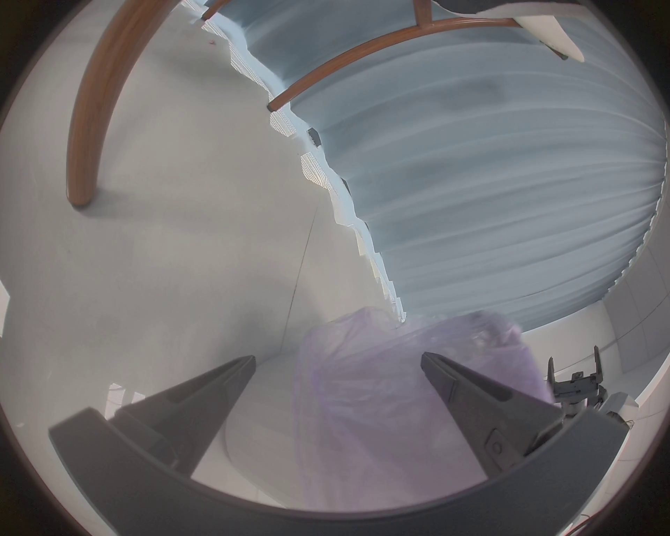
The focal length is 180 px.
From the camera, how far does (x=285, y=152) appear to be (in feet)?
1.19

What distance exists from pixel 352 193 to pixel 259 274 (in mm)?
495

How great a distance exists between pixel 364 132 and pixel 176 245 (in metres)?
0.53

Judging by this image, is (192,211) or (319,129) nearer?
(192,211)

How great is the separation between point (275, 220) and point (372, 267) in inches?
22.36

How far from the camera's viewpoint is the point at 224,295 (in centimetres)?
18.5

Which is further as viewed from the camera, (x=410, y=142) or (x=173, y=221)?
(x=410, y=142)

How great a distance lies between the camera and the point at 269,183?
29.6 centimetres

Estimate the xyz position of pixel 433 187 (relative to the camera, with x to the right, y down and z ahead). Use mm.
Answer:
(332, -270, 529)

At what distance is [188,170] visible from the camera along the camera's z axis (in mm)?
162

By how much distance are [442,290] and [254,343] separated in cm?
103.1

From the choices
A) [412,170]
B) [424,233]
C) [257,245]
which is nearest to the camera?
[257,245]

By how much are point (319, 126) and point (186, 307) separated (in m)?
0.54

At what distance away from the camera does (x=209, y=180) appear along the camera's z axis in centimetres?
18.8

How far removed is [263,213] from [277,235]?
43 mm

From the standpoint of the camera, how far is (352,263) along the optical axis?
56.9 cm

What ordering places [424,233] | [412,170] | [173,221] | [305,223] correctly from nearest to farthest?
[173,221] → [305,223] → [412,170] → [424,233]

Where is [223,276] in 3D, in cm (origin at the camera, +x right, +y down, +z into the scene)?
(-12.8, 1.0, 18.9)

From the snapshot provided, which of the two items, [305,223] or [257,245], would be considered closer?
[257,245]

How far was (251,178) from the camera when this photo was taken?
0.842 feet

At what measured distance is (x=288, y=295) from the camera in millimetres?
278

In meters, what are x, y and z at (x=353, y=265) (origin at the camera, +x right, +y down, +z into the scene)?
(0.059, -0.008, 0.578)

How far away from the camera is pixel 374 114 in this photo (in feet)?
1.30
